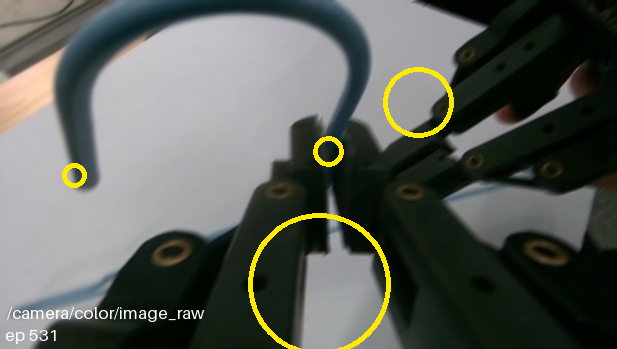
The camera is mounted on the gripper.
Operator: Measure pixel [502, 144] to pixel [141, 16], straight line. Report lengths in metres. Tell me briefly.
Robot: Around 0.113 m, point to point.
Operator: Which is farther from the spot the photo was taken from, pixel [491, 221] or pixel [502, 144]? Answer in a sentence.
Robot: That would be pixel [491, 221].
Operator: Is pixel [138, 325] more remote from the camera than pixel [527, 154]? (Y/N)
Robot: N.
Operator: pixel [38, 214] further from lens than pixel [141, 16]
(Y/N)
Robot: Y.
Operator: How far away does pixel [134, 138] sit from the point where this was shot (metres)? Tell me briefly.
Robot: Somewhere near 0.310 m.
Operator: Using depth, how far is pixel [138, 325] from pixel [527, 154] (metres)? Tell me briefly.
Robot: Roughly 0.117 m in a straight line.
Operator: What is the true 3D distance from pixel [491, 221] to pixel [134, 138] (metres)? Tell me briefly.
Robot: 0.344 m
